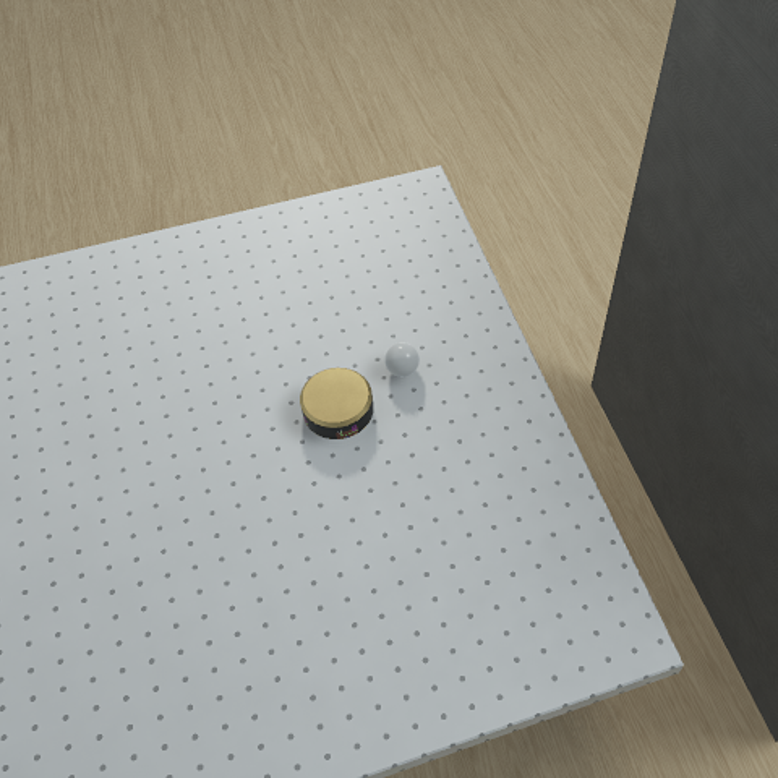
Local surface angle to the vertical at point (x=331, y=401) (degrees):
90
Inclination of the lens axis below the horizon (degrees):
55
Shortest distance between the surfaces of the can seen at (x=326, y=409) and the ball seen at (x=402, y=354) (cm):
3.3
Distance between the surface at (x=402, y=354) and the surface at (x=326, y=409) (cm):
11.4
